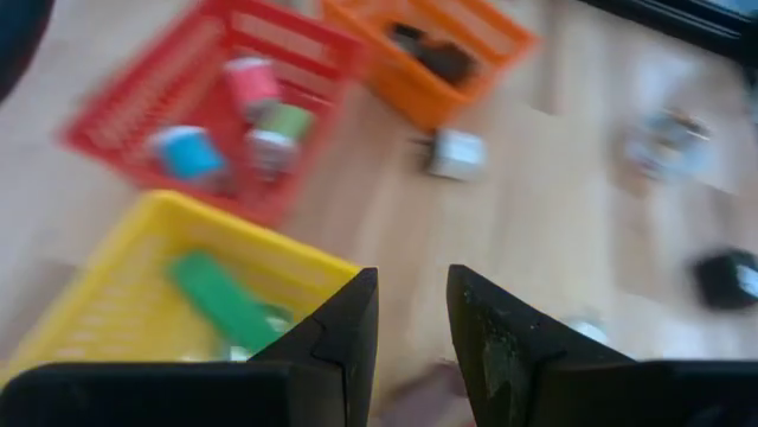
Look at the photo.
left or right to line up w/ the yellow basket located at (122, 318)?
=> Left.
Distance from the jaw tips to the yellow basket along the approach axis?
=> 58 mm.
